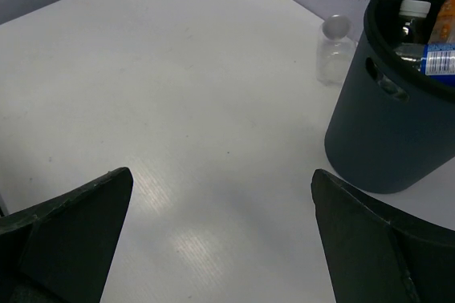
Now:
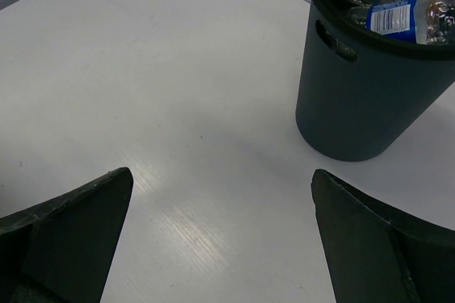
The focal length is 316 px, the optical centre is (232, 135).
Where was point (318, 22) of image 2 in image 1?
[369, 59]
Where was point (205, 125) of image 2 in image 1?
[234, 141]
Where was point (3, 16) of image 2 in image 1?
[45, 11]
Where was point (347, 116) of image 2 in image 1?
[382, 150]
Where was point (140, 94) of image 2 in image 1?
[171, 103]
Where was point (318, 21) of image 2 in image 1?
[370, 58]
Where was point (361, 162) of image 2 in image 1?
[385, 195]
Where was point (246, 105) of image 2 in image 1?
[275, 125]
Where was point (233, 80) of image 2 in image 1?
[264, 99]
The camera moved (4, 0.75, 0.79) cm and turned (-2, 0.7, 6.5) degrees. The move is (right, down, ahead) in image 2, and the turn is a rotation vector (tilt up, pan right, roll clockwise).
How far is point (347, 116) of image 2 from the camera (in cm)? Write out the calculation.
In image 1: (382, 150)
Lens distortion: small
With the camera's turn undone = (382, 150) rotated by (2, -0.7, -6.5) degrees = (377, 122)
Parallax in x = 377 - 347 = 30 px
Pixels from centre = 377 - 232 = 145 px
Depth = (focal length · move right - pixels from centre · move ahead) / parallax = (316 · 4 - 145 · 0.79) / 30 = (1264 - 114.55) / 30 = 1149.45 / 30 = 38.3 cm
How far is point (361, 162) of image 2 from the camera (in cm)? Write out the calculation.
In image 1: (385, 195)
Lens distortion: small
With the camera's turn undone = (385, 195) rotated by (2, -0.7, -6.5) degrees = (385, 166)
Parallax in x = 385 - 361 = 24 px
Pixels from centre = 385 - 232 = 153 px
Depth = (focal length · move right - pixels from centre · move ahead) / parallax = (316 · 4 - 153 · 0.79) / 24 = (1264 - 120.87) / 24 = 1143.13 / 24 = 47.6 cm
